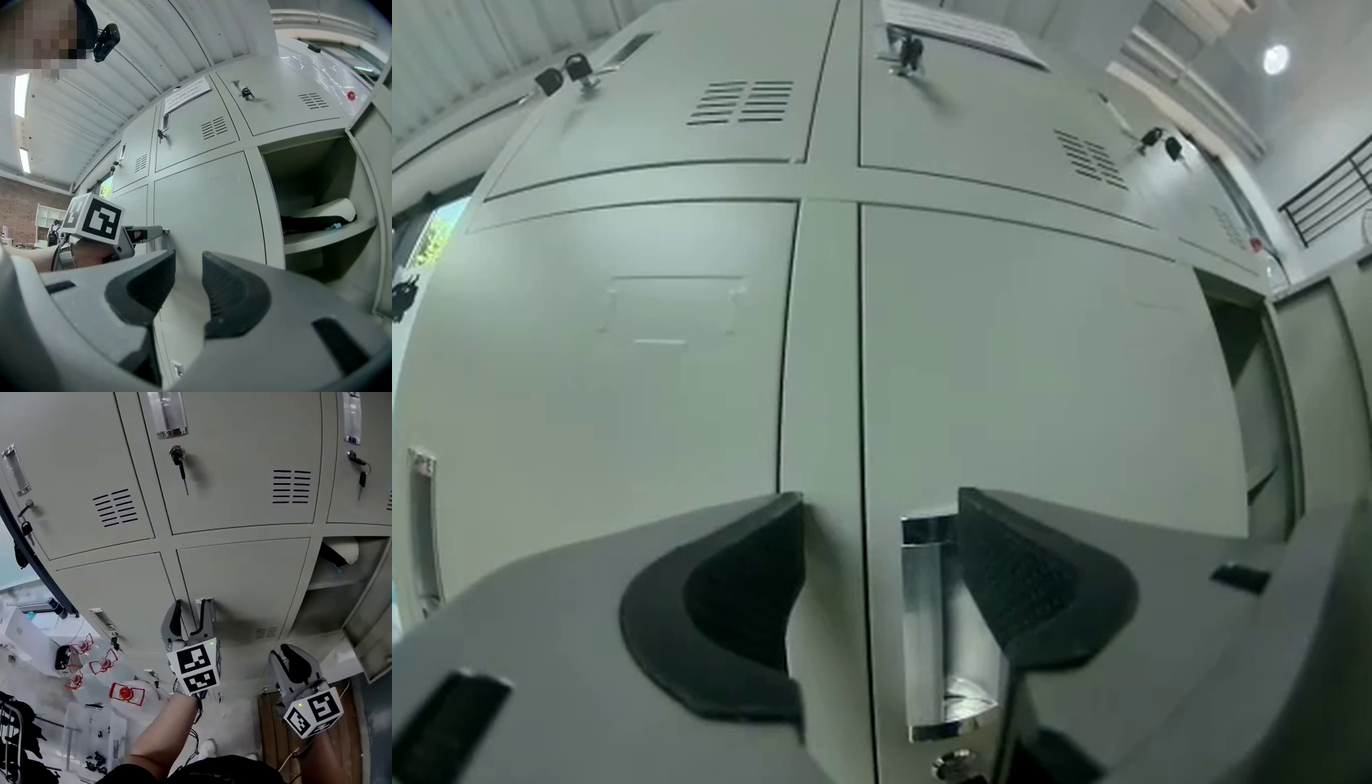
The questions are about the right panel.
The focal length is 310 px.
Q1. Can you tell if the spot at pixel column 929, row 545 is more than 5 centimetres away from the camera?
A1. yes

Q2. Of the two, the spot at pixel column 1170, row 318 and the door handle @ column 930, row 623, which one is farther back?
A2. the spot at pixel column 1170, row 318

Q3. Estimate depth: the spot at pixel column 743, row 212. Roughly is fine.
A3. approximately 13 centimetres

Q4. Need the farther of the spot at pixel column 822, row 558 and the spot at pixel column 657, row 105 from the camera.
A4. the spot at pixel column 657, row 105

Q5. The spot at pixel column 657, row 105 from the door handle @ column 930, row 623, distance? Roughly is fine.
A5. approximately 35 centimetres

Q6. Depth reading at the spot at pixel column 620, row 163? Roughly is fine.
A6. approximately 12 centimetres

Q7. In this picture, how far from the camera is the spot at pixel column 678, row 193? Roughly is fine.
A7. approximately 13 centimetres

